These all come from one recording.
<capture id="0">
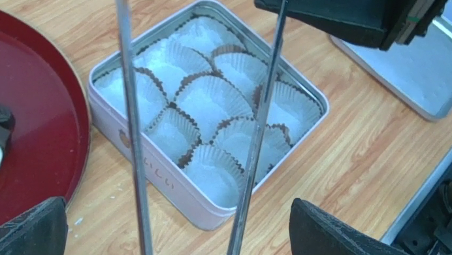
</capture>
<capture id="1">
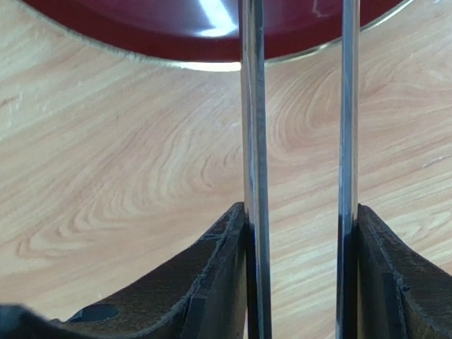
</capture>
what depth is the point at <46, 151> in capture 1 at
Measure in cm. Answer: The point at <46, 151> in capture 1 lies at roughly 31.2 centimetres from the camera.
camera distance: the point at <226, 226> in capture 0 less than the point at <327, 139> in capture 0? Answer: yes
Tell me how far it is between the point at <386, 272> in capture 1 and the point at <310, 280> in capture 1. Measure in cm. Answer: The direct distance between the point at <386, 272> in capture 1 and the point at <310, 280> in capture 1 works out to 24.1 centimetres.
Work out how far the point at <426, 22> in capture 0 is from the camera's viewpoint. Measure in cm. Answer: Measured from the camera, the point at <426, 22> in capture 0 is 24.2 centimetres away.
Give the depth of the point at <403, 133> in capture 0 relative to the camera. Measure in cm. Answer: Judging by eye, the point at <403, 133> in capture 0 is 54.5 centimetres from the camera.
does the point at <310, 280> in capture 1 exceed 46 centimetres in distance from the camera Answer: no
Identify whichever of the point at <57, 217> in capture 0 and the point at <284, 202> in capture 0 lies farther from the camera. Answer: Of the point at <57, 217> in capture 0 and the point at <284, 202> in capture 0, the one farther from the camera is the point at <284, 202> in capture 0.
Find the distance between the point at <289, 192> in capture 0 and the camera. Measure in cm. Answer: The camera sees the point at <289, 192> in capture 0 at a depth of 45.1 centimetres.
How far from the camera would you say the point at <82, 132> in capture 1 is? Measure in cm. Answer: The estimated depth of the point at <82, 132> in capture 1 from the camera is 30.5 centimetres.
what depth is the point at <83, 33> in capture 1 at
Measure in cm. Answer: The range from the camera to the point at <83, 33> in capture 1 is 25.5 centimetres.
